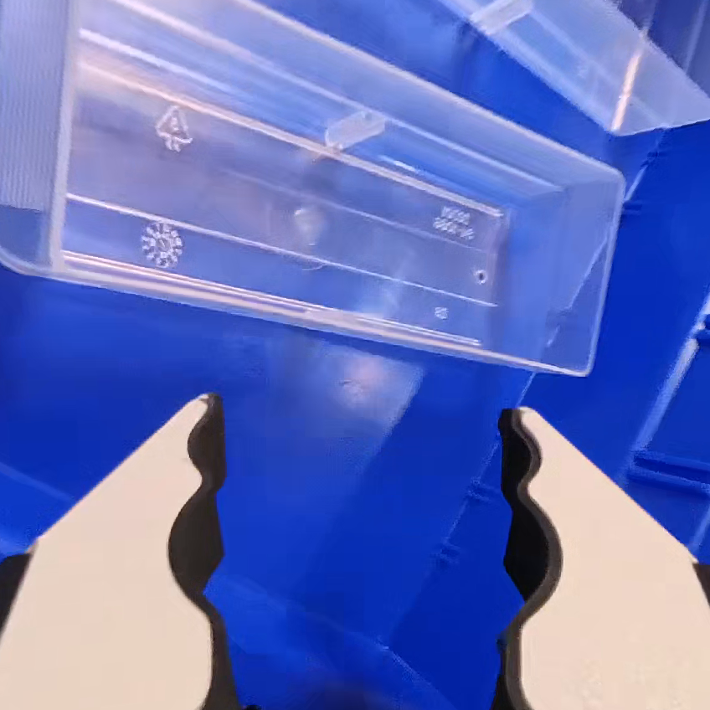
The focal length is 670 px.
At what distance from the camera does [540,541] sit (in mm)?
96

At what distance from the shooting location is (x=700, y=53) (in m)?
0.228

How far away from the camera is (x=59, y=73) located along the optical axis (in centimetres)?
13.2

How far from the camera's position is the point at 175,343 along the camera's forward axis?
0.175m

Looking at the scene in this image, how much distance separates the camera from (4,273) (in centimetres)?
15.5

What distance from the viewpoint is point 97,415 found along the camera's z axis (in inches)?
6.48
